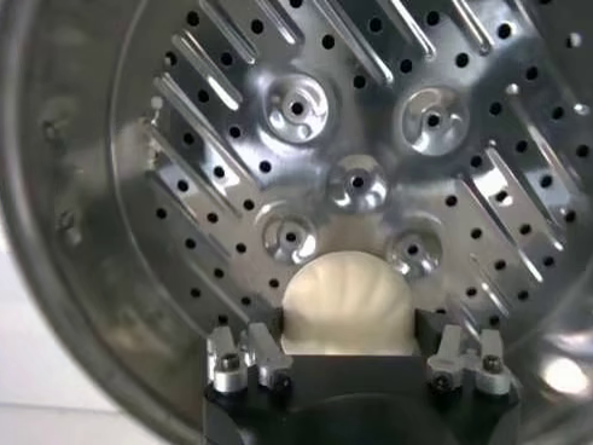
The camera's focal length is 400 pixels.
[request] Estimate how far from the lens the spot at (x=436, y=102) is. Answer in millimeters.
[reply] Roughly 192 millimeters.
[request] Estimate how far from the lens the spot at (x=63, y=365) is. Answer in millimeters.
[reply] Roughly 476 millimeters.
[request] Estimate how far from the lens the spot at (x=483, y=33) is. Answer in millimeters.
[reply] Roughly 180 millimeters.
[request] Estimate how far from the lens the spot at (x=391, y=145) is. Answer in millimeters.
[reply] Roughly 202 millimeters.
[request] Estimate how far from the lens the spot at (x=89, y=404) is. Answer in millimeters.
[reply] Roughly 488 millimeters.
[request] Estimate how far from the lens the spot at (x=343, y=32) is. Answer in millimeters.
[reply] Roughly 188 millimeters.
